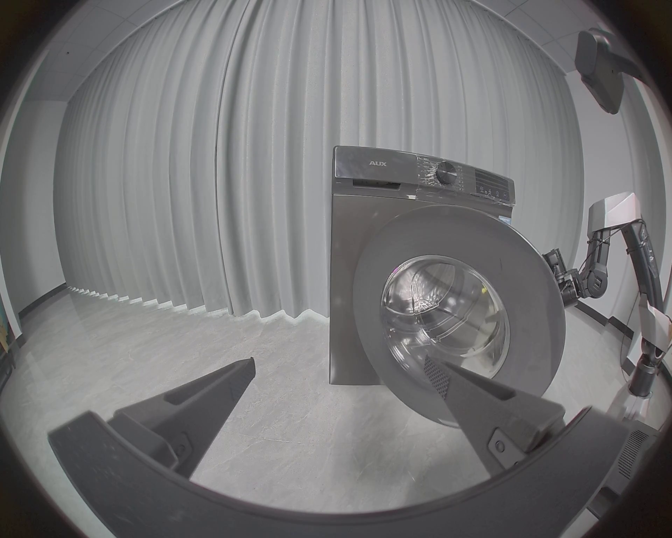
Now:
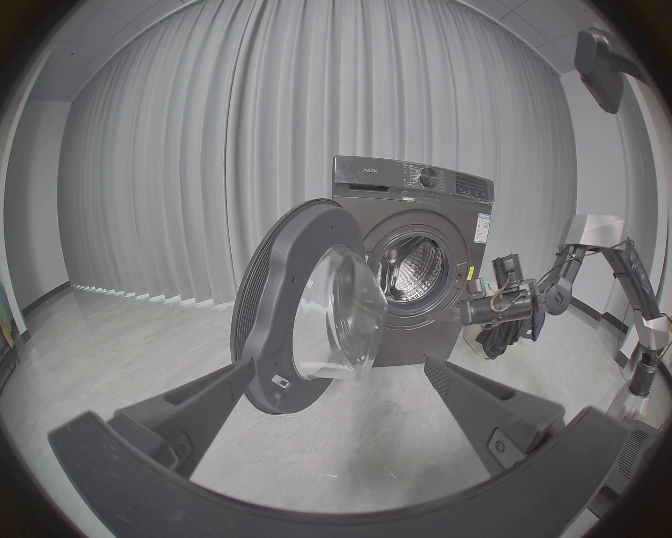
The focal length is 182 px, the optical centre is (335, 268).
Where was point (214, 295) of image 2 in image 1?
[206, 301]
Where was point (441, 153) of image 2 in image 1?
[450, 151]
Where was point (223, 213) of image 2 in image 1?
[214, 214]
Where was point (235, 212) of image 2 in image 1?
[227, 213]
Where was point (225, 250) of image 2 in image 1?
[217, 254]
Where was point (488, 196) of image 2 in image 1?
[509, 197]
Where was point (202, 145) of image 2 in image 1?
[192, 142]
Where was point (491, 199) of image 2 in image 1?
[512, 200]
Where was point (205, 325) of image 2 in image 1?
[197, 334]
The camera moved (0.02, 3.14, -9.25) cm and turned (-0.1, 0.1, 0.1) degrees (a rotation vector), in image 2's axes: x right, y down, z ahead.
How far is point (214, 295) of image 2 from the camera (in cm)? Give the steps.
In image 1: (206, 301)
Lens distortion: too large to triangulate
Depth ≈ 115.7 cm
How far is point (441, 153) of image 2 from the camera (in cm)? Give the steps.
In image 1: (450, 151)
Lens distortion: too large to triangulate
Depth ≈ 96.0 cm
